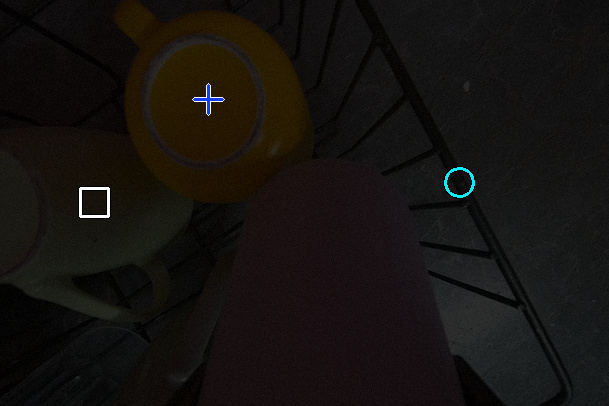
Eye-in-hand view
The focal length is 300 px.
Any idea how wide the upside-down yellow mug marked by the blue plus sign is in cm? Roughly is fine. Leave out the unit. 8
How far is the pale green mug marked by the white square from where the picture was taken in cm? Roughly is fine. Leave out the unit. 14
